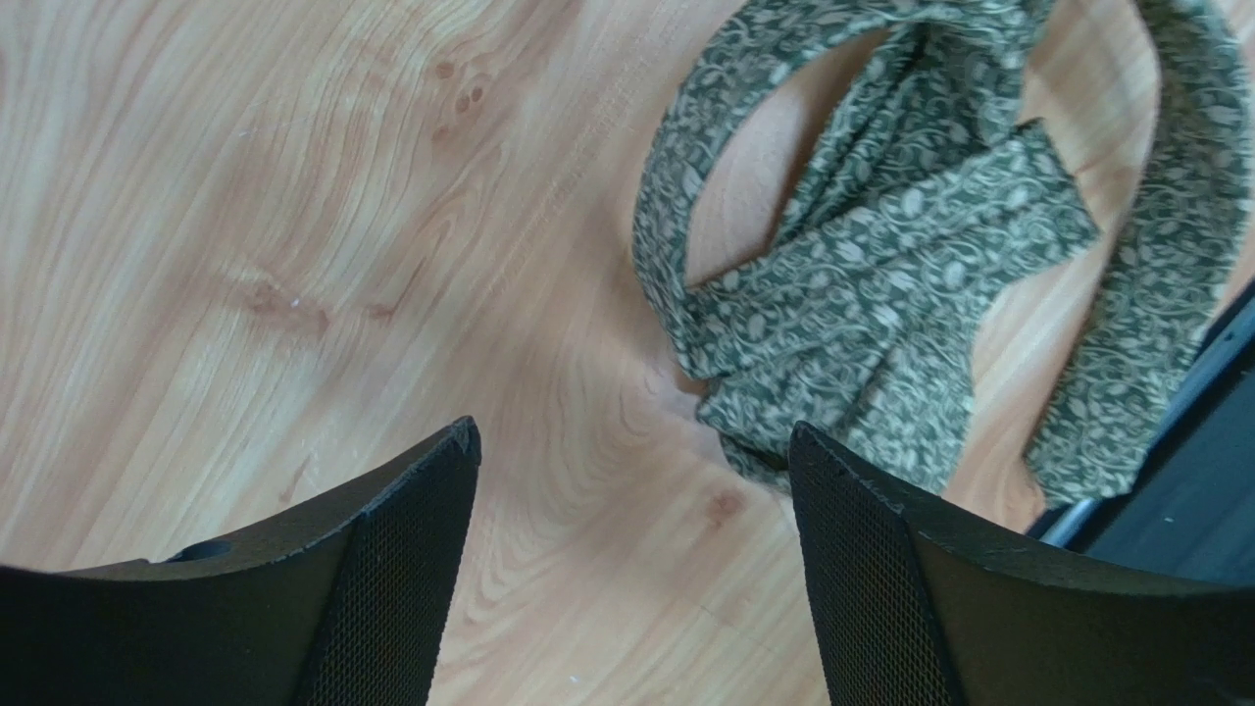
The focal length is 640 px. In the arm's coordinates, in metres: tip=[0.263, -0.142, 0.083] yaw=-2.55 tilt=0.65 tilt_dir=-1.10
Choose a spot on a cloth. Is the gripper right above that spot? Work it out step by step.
Cloth: at (934, 212)
Where the gripper would land: (615, 364)
Error right in the image ≈ 0.092 m
Error up in the image ≈ 0.053 m
Image right, in the arm's axes = (cos(yaw), sin(yaw)) = (cos(-2.55), sin(-2.55)) = (-0.830, -0.558)
Image up, in the arm's axes = (-sin(yaw), cos(yaw)) = (0.558, -0.830)
Move = error right × image right + error up × image up = 0.092 × (-0.830, -0.558) + 0.053 × (0.558, -0.830) = (-0.047, -0.095) m
Goal = tip + move = (0.263, -0.142) + (-0.047, -0.095) = (0.216, -0.237) m
Distance to move = √((-0.047)² + (-0.095)²) = 0.106 m
Lined up (within 0.02 m)? 0.106 ≥ 0.02, so no
